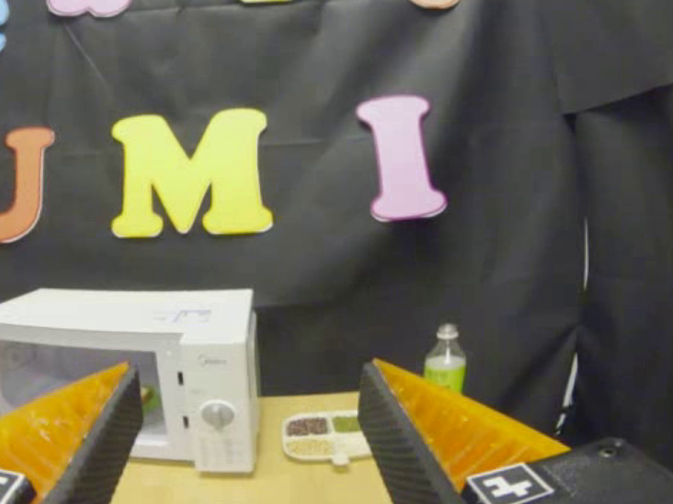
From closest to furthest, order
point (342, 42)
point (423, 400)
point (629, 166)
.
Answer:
1. point (423, 400)
2. point (629, 166)
3. point (342, 42)

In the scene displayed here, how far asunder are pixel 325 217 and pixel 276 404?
426 mm

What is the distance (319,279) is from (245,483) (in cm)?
49.6

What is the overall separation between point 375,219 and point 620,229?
1.724 ft

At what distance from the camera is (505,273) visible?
3.139 feet

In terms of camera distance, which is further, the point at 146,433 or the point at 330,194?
the point at 330,194

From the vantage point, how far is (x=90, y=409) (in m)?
0.111

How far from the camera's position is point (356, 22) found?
2.940 feet

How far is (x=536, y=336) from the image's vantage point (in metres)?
0.973

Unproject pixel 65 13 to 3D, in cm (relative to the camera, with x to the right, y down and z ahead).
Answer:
(-63.5, -64.8, 80.9)

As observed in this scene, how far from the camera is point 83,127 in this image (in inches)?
33.70

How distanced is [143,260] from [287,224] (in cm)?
31.8

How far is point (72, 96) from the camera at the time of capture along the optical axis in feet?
2.763

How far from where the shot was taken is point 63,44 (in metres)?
0.821

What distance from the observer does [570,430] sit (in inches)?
39.16

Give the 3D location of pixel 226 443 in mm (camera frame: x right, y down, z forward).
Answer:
(-126, 284, 529)

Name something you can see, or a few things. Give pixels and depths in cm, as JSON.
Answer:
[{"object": "white microwave", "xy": [176, 339], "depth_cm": 52.6}, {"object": "green bottle", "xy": [446, 360], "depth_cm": 61.8}]

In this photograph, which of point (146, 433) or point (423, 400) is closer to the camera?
point (423, 400)
